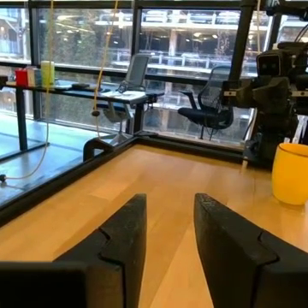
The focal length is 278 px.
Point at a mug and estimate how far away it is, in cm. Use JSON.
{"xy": [298, 173], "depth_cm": 50.2}
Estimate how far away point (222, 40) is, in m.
2.938
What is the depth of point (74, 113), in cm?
364.3
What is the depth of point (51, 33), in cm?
350.0
